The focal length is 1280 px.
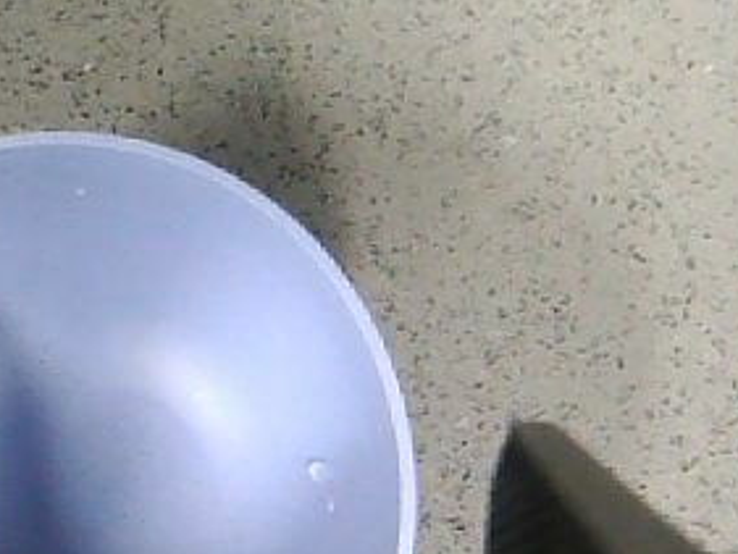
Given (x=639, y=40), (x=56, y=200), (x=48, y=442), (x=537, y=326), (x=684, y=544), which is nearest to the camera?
(x=684, y=544)

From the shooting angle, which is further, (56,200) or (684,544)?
(56,200)

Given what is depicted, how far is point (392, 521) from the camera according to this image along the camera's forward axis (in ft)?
0.831

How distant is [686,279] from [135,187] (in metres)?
0.148

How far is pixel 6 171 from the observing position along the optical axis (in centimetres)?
27.7

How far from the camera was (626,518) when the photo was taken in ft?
0.325

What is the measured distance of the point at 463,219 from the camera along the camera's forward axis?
34.6 centimetres

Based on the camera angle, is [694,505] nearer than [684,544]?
No

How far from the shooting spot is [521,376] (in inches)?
13.15

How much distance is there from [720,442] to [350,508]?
10.4 cm

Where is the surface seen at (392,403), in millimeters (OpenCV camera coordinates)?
(4, 24, 255)

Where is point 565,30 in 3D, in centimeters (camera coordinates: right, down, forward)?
(5.5, -6.9, 36.1)

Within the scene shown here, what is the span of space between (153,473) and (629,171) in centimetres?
14.8

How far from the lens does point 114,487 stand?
31.5 cm

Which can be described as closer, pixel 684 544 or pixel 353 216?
pixel 684 544

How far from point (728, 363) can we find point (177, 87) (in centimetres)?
16.2

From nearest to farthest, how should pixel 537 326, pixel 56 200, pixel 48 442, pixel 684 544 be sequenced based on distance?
pixel 684 544
pixel 56 200
pixel 48 442
pixel 537 326

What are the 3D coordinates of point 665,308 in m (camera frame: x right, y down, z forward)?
(0.075, 0.008, 0.340)

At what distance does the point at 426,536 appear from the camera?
0.322 meters

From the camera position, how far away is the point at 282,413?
306mm

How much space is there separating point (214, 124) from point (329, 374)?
10.0 cm

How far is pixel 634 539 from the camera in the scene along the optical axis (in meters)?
0.096

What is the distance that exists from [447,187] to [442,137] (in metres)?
0.015
